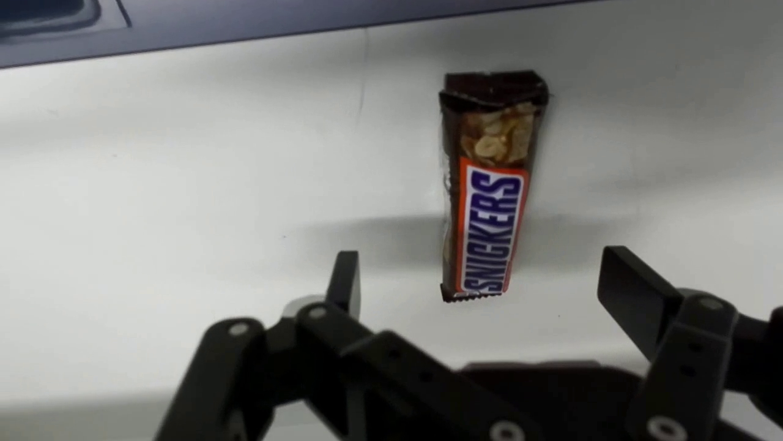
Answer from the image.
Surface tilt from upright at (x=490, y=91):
15°
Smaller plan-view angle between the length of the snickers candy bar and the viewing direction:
2°
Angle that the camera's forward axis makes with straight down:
46°
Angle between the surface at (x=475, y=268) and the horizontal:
1°
